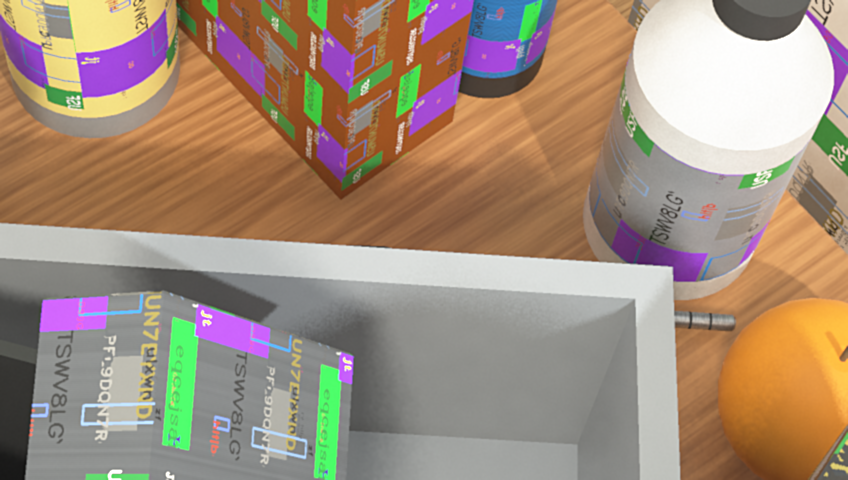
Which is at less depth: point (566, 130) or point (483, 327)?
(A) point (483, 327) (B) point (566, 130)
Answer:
A
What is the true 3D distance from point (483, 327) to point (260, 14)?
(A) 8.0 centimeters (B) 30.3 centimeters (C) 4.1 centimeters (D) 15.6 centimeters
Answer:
D
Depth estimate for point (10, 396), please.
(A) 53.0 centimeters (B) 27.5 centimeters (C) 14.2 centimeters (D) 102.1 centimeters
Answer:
A
